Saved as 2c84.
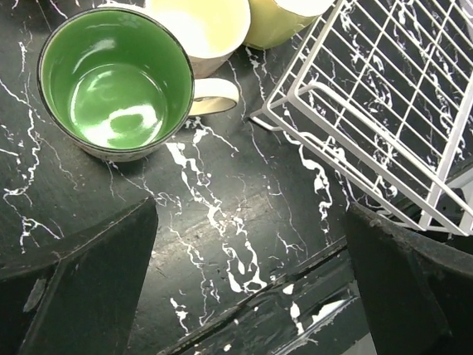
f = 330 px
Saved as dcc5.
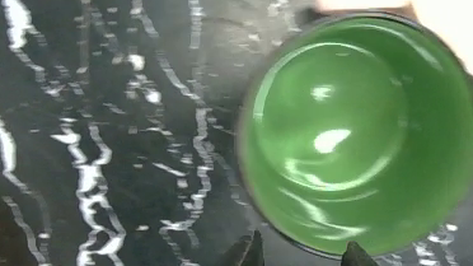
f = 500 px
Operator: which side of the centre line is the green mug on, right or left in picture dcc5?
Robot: right
